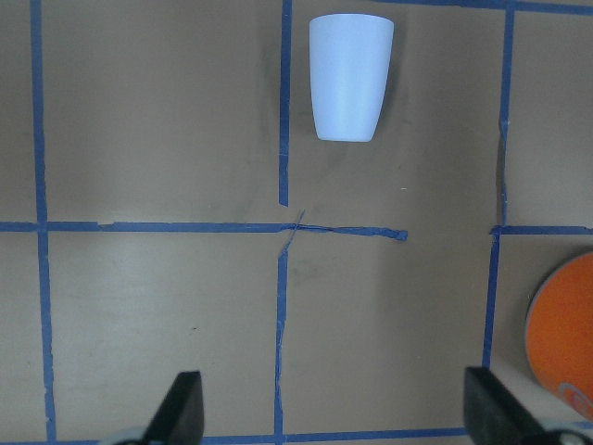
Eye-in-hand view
Camera-to-pixel [235, 20] range?
Answer: 42.8 cm
Checking: how far is pixel [90, 228] from pixel [157, 147]?
Answer: 10.7 cm
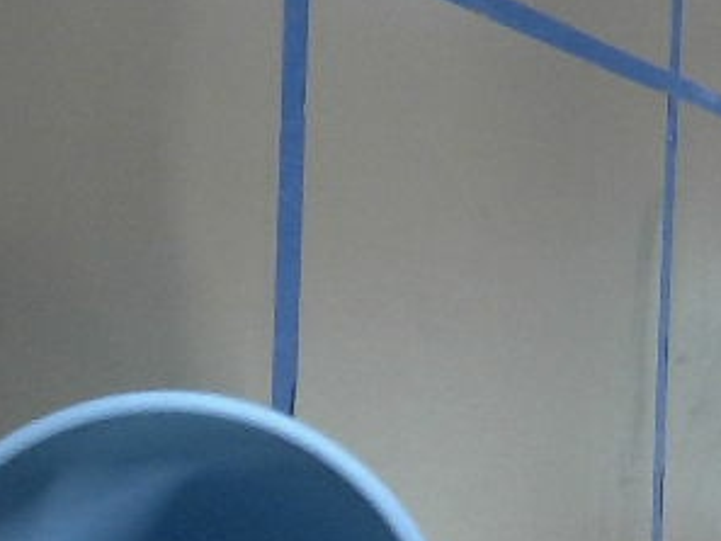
Camera-to-pixel [617, 238] range?
Answer: 45.6 cm
Checking: how far is pixel [231, 534] from pixel [617, 238]?
Answer: 28.1 cm
